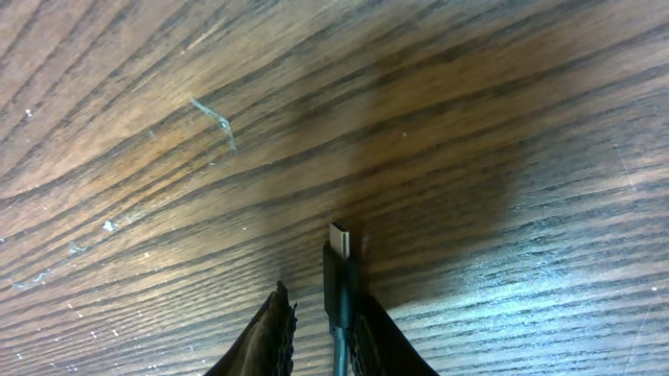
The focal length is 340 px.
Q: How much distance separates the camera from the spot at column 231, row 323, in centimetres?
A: 11.6 centimetres
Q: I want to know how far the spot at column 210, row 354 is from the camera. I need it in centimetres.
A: 12.5 centimetres
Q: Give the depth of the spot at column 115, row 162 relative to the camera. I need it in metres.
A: 0.102 metres
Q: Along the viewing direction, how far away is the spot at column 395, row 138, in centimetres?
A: 7.9 centimetres
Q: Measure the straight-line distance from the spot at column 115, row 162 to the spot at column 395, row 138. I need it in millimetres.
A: 84 millimetres
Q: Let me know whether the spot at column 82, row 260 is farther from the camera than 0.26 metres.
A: no
